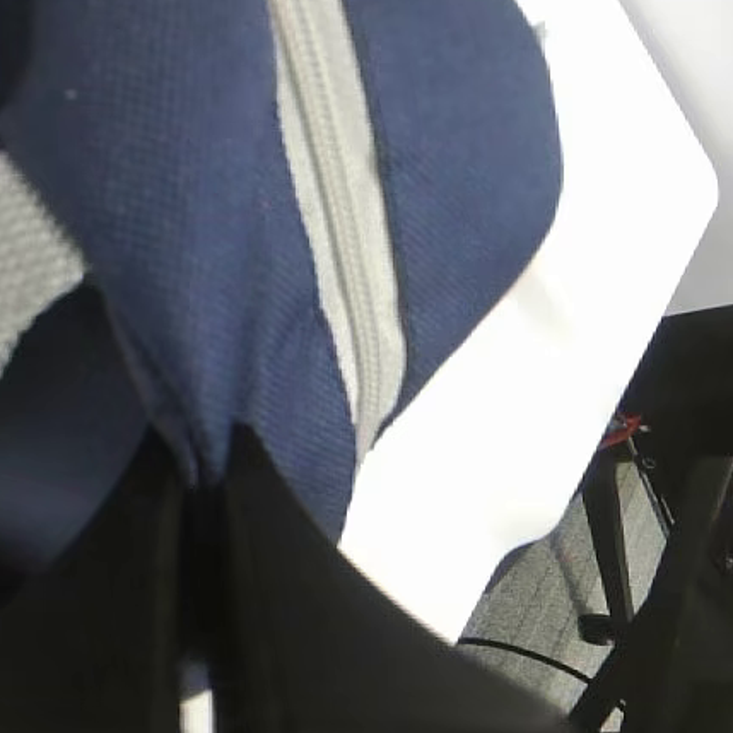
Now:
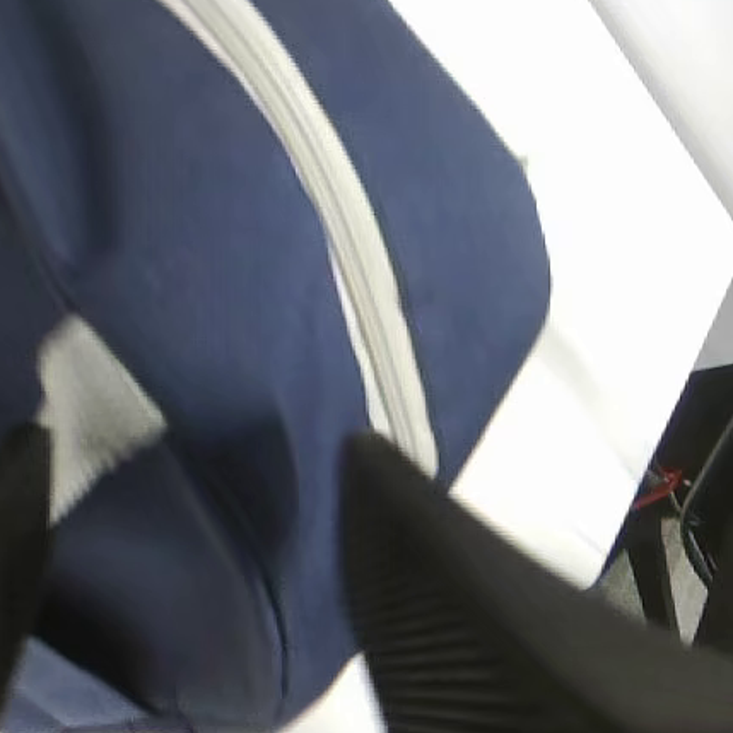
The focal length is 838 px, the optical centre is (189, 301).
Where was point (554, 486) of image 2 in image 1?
[522, 432]
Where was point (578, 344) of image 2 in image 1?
[552, 286]
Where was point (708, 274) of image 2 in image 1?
[685, 217]
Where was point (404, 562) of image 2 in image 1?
on the gripper
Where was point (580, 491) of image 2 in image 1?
[548, 437]
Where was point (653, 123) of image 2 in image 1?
[636, 59]
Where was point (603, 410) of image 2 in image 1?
[575, 355]
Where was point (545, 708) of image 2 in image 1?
on the gripper
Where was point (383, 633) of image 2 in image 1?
on the gripper
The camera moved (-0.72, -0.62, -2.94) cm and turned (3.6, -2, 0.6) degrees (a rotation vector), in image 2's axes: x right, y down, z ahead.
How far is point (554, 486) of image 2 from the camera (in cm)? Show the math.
In image 1: (522, 432)
Lens distortion: small
Corrected for the turn = (522, 432) rotated by (-3.6, 2, -0.6) degrees = (562, 485)
Shift in x = 562 − 554 = 8 px, too small to triangulate
Depth ≈ 50.0 cm
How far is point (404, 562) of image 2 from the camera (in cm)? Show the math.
In image 1: it moves with the camera, so can't triangulate
Depth ≈ 9.4 cm
